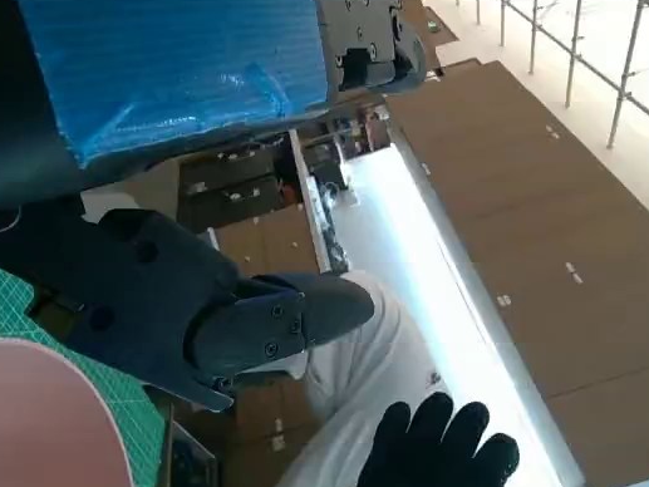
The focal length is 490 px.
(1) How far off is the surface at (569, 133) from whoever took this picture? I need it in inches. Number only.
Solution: 108
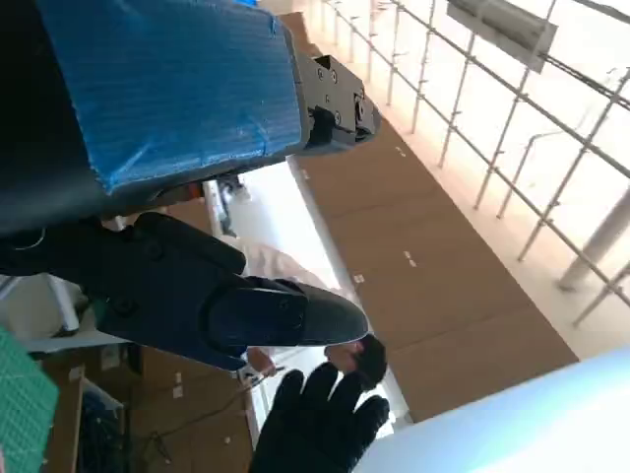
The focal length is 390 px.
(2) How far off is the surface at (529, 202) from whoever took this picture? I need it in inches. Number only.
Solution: 107
